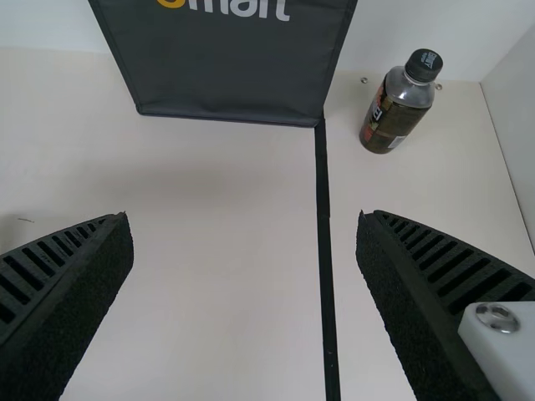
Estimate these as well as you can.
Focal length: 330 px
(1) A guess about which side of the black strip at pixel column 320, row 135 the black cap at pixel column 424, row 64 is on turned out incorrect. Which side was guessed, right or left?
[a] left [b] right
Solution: a
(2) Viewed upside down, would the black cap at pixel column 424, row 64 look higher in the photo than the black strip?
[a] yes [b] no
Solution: b
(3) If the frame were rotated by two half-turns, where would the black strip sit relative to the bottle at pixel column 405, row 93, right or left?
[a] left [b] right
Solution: a
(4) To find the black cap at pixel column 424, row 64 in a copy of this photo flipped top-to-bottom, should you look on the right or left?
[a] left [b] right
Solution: b
